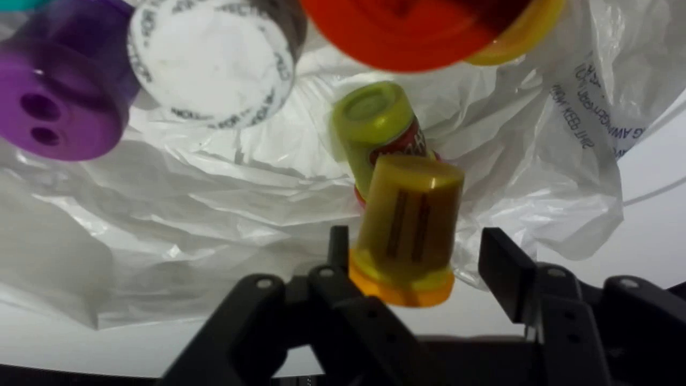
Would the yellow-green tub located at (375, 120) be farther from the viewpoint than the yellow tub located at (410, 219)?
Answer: Yes.
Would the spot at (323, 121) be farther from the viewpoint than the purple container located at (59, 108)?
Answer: Yes.
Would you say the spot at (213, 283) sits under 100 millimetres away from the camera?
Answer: No.
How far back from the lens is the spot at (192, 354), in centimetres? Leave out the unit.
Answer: 9
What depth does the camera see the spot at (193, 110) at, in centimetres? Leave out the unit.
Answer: 11
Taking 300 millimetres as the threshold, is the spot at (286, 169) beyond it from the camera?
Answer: No.
